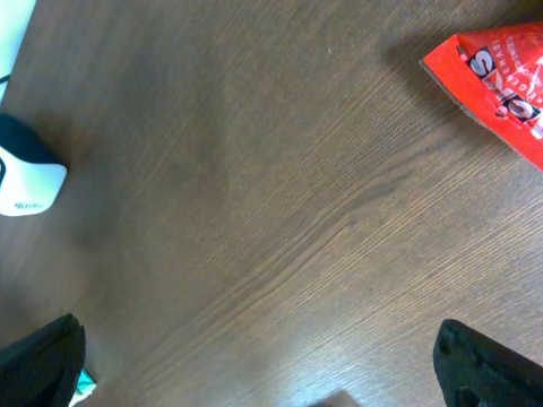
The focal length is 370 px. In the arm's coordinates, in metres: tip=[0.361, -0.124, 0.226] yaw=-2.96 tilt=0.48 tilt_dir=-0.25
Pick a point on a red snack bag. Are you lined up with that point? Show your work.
Red snack bag: at (528, 75)
Where the gripper would land: (380, 186)
Offset right in the picture ≈ 0.082 m
Offset up in the picture ≈ 0.080 m
Picture right, in the arm's axes = (cos(yaw), sin(yaw)) = (cos(-2.96), sin(-2.96)) = (-0.984, -0.181)
Picture up, in the arm's axes = (-sin(yaw), cos(yaw)) = (0.181, -0.984)
Move = offset right × picture right + offset up × picture up = 0.082 × (-0.984, -0.181) + 0.080 × (0.181, -0.984) = (-0.066, -0.094) m
New position = tip + move = (0.361, -0.124) + (-0.066, -0.094) = (0.295, -0.218) m
Distance to move = √((-0.066)² + (-0.094)²) = 0.115 m
Lined up (within 0.02 m)? 0.115 ≥ 0.02, so no
